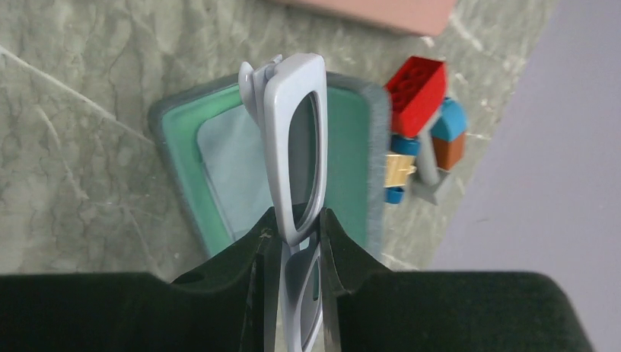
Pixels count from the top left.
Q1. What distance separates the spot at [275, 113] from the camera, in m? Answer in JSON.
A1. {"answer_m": 0.089}

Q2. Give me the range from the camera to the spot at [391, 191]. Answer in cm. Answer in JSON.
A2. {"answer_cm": 30.6}

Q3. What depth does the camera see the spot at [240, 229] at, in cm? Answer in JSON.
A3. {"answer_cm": 22.3}

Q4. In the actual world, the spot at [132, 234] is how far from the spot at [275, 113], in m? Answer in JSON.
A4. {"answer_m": 0.136}

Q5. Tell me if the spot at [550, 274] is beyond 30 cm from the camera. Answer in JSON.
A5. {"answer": true}

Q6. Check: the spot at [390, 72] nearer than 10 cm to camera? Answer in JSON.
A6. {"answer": false}

